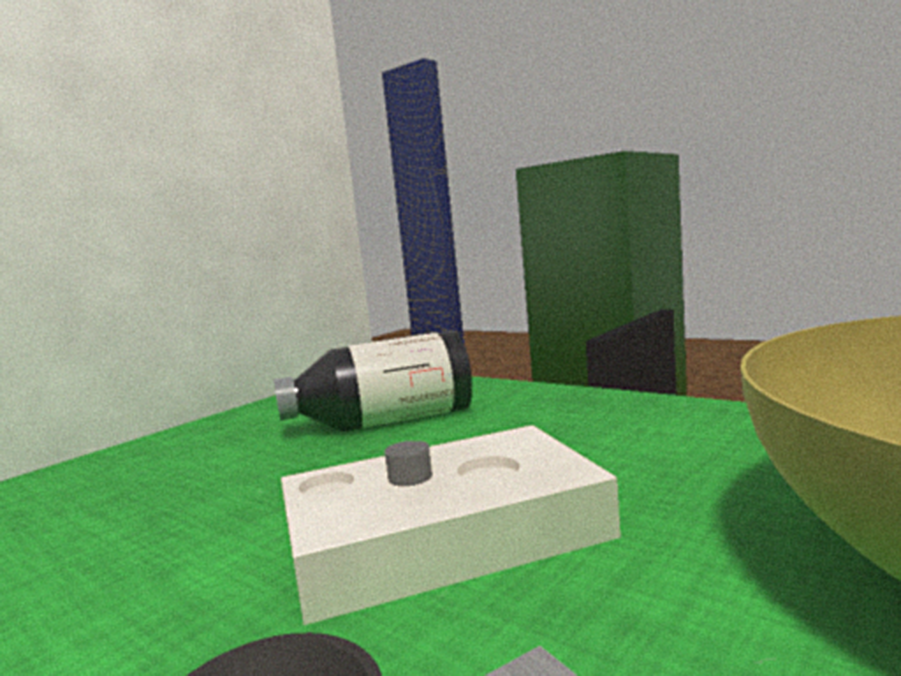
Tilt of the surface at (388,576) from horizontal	90°
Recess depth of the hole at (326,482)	0.6 cm
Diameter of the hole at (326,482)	2.6 cm
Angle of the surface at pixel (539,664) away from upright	90°
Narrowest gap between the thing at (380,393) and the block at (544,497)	11.6 cm
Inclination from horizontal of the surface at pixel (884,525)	64°
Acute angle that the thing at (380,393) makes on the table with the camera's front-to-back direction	74°
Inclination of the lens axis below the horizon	10°
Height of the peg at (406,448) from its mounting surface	1.4 cm
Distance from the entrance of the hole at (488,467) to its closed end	0.6 cm
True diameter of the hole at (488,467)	2.9 cm
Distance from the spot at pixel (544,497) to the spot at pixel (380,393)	20.2 cm
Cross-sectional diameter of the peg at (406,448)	2.1 cm
